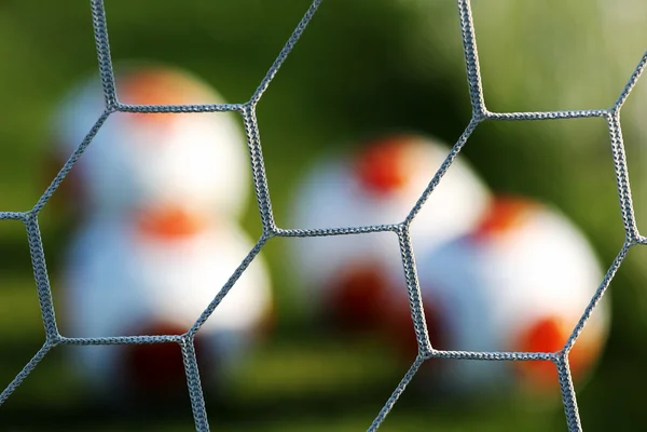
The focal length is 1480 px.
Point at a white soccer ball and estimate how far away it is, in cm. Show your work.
Pixel: (162, 297)
Edges: (65, 310), (270, 284)
Apparent size = sqrt((270 - 65)**2 + (310 - 284)**2) = 207 px
Real size ~ 22.0 cm
Depth = focal length * real size / apparent size = 1480 * 22.0 / 207 = 157.3 cm
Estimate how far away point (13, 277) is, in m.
1.758
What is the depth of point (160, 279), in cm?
157.0
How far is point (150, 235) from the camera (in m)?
1.630
